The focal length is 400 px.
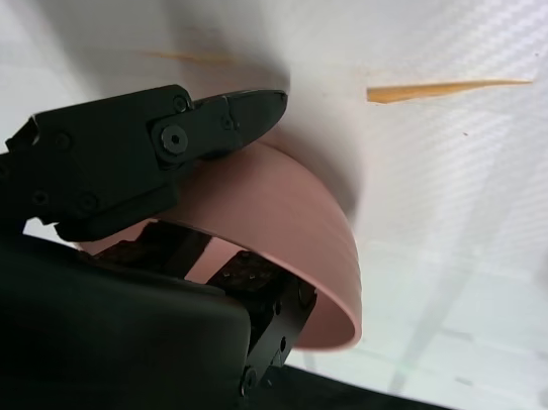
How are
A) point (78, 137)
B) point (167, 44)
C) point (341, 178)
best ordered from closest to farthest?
point (78, 137), point (167, 44), point (341, 178)

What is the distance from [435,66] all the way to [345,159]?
0.179 feet

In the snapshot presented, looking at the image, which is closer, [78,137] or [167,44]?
[78,137]

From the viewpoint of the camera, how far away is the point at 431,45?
0.118 meters

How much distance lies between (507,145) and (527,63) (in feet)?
0.111

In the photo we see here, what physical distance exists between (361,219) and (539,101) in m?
0.094

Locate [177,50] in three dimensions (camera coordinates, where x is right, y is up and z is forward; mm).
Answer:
(-36, 57, 145)

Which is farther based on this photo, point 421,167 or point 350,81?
point 421,167

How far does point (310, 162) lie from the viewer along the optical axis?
0.576 ft

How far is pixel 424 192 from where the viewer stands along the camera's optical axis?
0.172 m

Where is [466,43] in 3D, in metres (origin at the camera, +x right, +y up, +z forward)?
(0.055, 0.046, 0.115)

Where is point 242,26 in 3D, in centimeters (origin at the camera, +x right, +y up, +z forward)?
(-1.0, 5.8, 12.9)

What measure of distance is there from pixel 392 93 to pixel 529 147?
0.051m

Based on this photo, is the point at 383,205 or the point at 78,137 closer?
the point at 78,137

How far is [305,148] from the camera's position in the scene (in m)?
0.169

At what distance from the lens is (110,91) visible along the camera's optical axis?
6.81 inches

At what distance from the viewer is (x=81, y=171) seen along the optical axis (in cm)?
7.4

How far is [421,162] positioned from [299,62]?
2.47 inches

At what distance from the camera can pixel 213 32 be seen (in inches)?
5.29

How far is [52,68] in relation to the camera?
0.171 metres

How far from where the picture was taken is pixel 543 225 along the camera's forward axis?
0.554 ft

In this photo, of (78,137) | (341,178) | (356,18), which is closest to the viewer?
(78,137)

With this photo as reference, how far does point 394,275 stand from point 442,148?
10.9 cm
